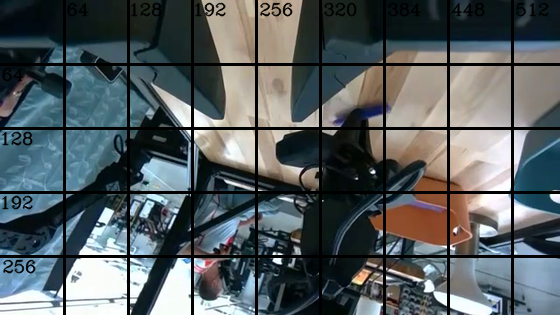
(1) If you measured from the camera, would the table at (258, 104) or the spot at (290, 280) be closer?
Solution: spot at (290, 280)
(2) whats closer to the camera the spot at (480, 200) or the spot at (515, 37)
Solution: spot at (515, 37)
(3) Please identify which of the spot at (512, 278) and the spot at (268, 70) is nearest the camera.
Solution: spot at (268, 70)
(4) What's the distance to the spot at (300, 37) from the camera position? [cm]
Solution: 8.2
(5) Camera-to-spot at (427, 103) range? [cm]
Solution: 33.2
